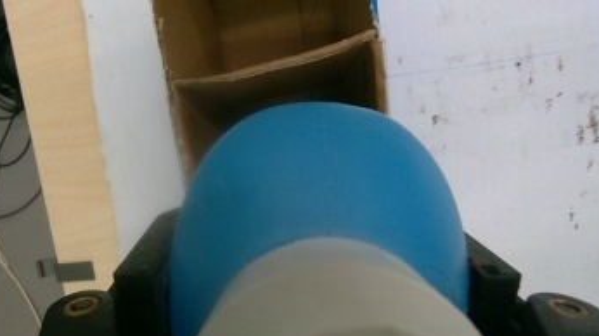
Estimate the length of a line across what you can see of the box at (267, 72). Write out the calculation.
True size: about 9.7 cm
Endpoints: (169, 90), (380, 53)
Size in pixels = sqrt((380 - 169)^2 + (90 - 53)^2) = 214 px
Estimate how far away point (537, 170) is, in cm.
31.8
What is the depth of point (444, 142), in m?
0.324
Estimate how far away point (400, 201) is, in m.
0.088
